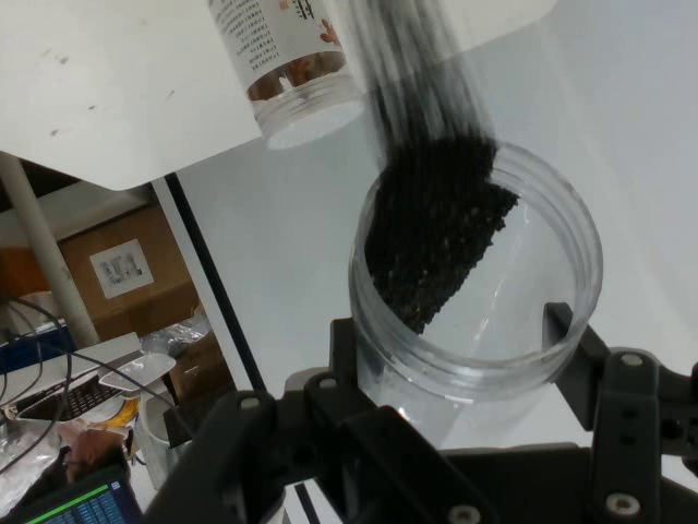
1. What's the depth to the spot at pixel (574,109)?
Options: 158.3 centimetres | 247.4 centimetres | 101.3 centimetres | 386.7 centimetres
101.3 centimetres
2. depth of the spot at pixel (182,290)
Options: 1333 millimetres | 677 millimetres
1333 millimetres
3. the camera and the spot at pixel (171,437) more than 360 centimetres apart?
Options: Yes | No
No
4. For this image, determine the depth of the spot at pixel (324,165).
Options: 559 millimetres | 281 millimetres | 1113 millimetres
1113 millimetres
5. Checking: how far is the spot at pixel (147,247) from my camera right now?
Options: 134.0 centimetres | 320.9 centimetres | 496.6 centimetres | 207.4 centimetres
134.0 centimetres
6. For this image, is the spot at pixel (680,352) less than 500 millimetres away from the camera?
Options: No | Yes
No
